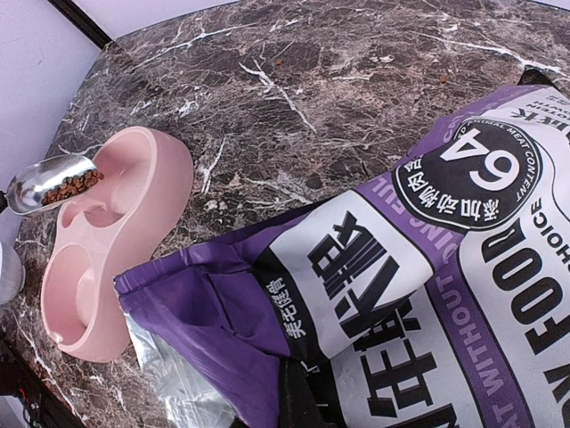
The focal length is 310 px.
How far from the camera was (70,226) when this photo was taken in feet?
1.059

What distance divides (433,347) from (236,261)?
8.9 centimetres

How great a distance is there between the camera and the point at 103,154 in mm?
350

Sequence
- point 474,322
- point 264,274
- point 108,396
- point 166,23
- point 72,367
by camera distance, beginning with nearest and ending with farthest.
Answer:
1. point 474,322
2. point 264,274
3. point 108,396
4. point 72,367
5. point 166,23

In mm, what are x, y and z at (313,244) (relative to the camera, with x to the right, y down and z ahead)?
(14, 12, 117)

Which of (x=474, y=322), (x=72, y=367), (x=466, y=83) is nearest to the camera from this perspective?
(x=474, y=322)

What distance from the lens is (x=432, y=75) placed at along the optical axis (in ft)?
0.906

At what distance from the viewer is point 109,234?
0.289 m

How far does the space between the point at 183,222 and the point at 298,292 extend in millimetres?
239

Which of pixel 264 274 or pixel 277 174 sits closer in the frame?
pixel 264 274

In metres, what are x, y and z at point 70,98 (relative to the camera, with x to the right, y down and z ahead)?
(-0.498, -0.281, 0.587)

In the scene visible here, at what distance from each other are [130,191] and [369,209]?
333mm

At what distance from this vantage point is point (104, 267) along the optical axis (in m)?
0.280

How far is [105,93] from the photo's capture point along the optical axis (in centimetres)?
49.7

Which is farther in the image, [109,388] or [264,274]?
[109,388]

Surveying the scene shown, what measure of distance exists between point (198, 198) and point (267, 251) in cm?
21.7

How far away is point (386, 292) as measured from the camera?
0.314 feet

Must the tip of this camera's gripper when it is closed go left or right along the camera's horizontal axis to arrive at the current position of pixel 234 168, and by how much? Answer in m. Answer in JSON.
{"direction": "left", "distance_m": 0.045}

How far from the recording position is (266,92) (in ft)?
1.127

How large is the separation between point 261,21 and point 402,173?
0.404 meters

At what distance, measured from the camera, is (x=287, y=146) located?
30.8 cm

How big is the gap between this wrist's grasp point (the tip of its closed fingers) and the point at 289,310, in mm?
23

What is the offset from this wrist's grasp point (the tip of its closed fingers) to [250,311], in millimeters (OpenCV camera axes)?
(-10, -18, 10)

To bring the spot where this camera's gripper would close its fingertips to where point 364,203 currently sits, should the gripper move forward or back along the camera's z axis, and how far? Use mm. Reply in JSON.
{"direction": "forward", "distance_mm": 19}

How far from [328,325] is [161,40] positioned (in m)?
0.582

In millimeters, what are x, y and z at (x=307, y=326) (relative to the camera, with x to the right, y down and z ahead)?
(11, 40, 104)
